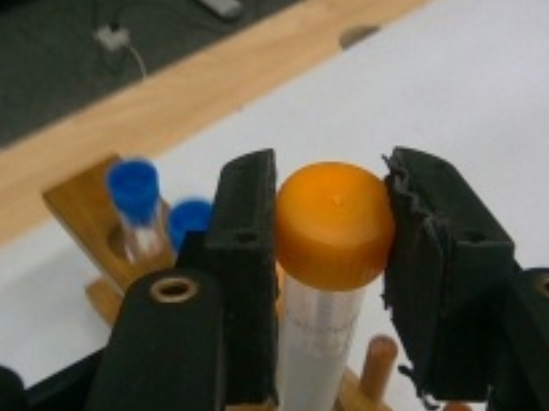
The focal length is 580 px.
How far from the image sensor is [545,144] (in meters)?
0.369

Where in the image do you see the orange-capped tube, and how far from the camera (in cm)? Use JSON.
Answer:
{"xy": [327, 295], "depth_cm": 9.2}

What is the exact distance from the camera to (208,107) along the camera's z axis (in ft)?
1.398

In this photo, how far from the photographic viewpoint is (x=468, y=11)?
0.475 metres

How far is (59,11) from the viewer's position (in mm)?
1647

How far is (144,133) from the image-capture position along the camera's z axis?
0.408 metres

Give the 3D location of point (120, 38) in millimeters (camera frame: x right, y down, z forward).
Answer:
(-405, -441, 1500)

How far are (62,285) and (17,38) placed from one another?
148.1 centimetres

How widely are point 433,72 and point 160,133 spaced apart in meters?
0.204

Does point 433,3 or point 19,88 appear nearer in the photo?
point 433,3

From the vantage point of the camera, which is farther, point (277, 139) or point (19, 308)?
point (277, 139)

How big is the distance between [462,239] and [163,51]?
153.0 centimetres

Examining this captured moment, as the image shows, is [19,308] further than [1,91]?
No

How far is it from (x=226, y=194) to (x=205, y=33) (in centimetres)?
155.7

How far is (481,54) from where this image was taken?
1.427 ft

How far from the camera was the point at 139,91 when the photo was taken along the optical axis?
1.441 ft

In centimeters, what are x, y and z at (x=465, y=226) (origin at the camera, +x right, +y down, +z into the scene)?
(2.5, 0.3, 7.5)

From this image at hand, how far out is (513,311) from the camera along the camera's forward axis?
69mm
